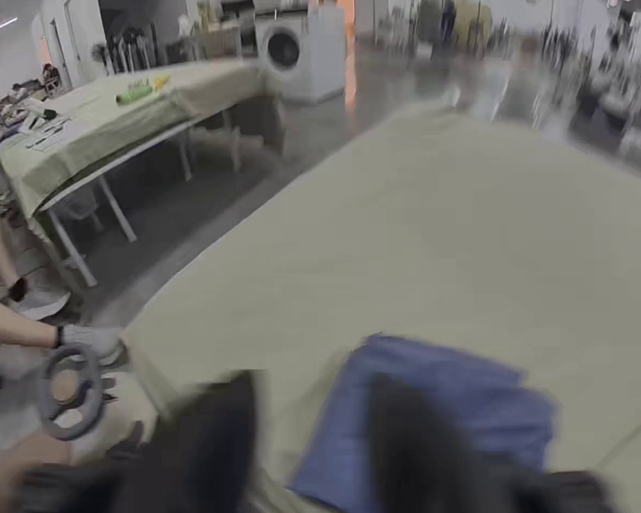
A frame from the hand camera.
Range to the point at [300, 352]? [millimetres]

Depth: 347 mm.

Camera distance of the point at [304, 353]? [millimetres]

It's roughly 346 mm from the lens.

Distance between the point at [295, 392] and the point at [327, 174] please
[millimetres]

Straight line: 487 mm.

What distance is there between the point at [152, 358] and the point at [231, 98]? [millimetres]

Roughly 1249 mm in a straight line.

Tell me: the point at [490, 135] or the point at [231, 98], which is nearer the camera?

It looks like the point at [490, 135] is nearer.

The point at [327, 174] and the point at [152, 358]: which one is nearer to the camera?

It looks like the point at [152, 358] is nearer.

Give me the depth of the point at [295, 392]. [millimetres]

I'd say 310 mm.

